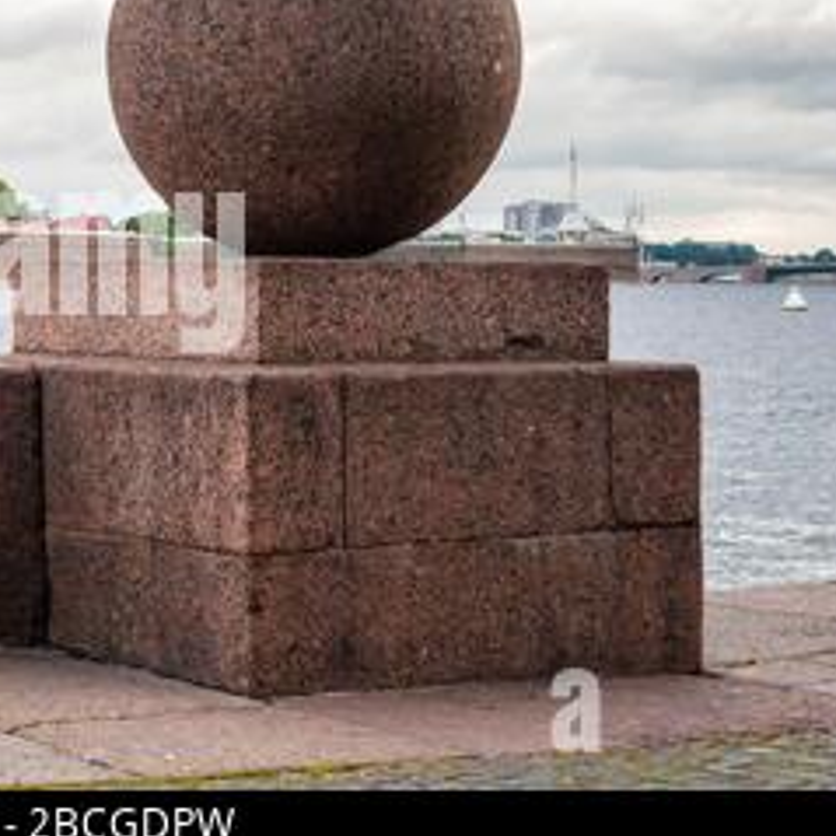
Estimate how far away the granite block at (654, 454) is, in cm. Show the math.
Edge pixels: (655, 364), (654, 526)
Actual size ≈ 39.1 cm
Apparent size = √((655 - 654)² + (526 - 364)²) = 162 px
Focal length ≈ 2520 px
Depth = focal length · actual size / apparent size = 2520 · 39.1 / 162 = 608.2 cm
